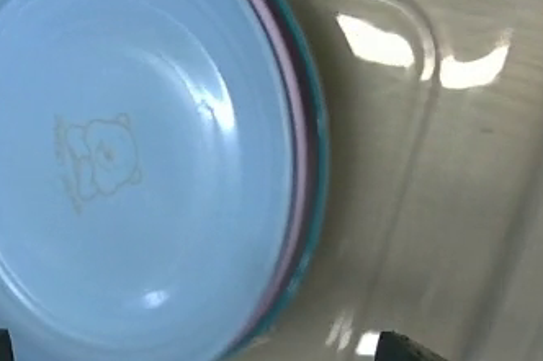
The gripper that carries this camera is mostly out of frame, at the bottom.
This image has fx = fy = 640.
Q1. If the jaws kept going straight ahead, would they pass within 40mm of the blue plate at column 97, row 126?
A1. Nope.

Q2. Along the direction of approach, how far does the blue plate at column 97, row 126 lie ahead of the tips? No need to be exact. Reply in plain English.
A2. In the pointing direction, the distance still to close between the jaws and the blue plate at column 97, row 126 is 0.14m.

